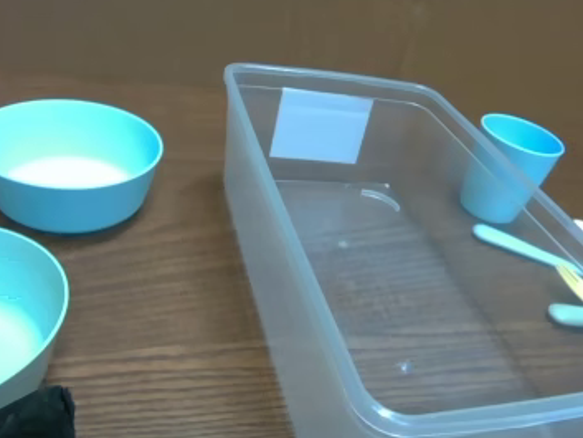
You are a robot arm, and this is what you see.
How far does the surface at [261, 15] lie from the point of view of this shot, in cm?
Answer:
58.5
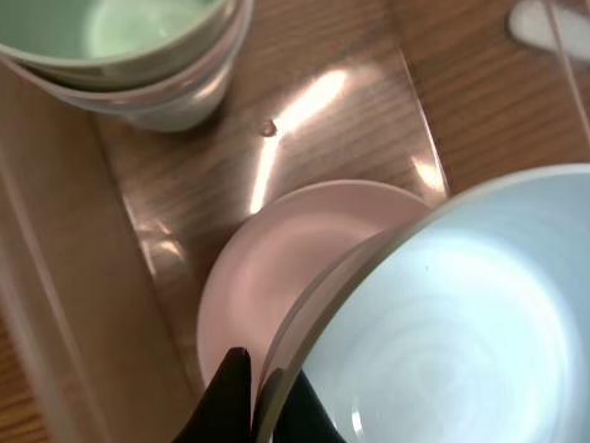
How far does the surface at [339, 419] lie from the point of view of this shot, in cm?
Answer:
10.9
